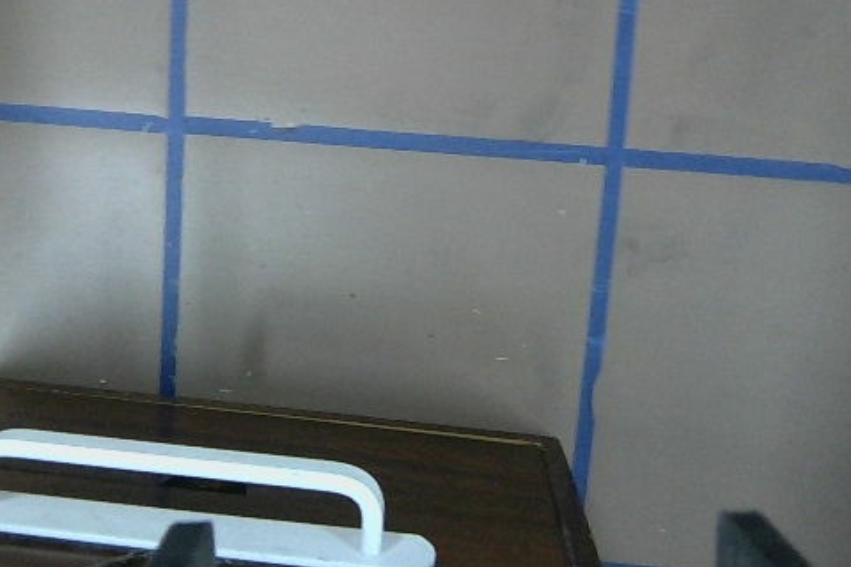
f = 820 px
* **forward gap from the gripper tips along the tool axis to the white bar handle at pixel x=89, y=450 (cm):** 15
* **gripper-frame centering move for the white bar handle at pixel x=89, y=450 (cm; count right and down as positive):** (-13, 4)
